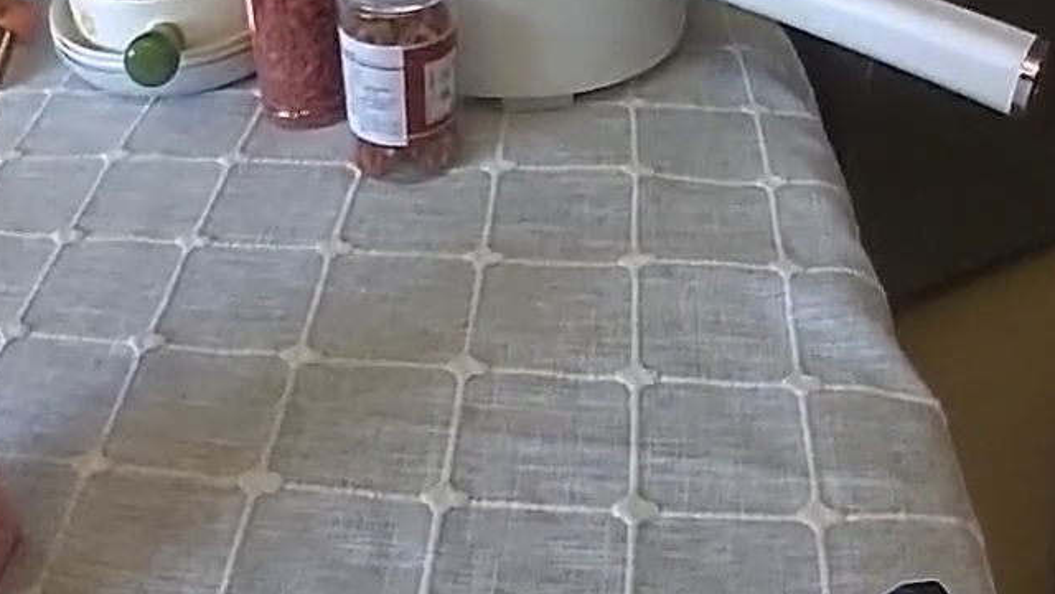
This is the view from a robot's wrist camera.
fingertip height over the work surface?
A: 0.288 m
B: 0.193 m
B

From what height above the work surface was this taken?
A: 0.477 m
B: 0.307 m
B

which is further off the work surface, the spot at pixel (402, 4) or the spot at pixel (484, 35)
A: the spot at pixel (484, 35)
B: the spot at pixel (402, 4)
B

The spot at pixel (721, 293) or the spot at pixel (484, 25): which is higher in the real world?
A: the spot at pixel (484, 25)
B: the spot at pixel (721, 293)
A

